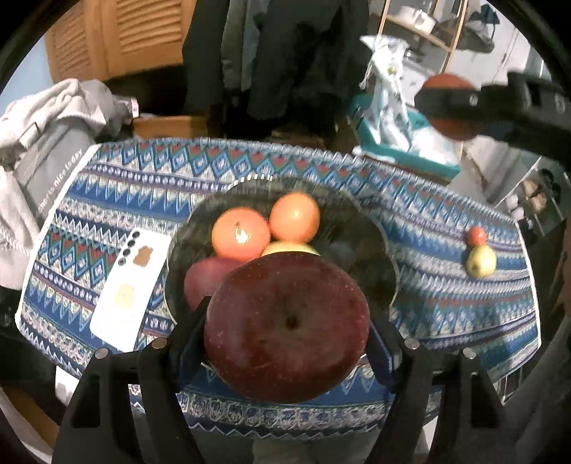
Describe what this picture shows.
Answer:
A gripper holds a dark red, round fruit in front of a dark bowl of fruit on a table with a blue patterned cloth, with clothes and other household things in the background.
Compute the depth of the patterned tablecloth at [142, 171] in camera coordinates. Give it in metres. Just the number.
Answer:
0.296
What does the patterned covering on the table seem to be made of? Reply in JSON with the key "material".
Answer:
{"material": "fabric"}
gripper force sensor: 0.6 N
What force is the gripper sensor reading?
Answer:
0.6 N
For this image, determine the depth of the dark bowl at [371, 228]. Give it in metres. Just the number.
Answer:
0.242
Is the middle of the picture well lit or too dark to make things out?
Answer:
Well lit
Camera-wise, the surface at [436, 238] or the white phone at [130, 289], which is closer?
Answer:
white phone at [130, 289]
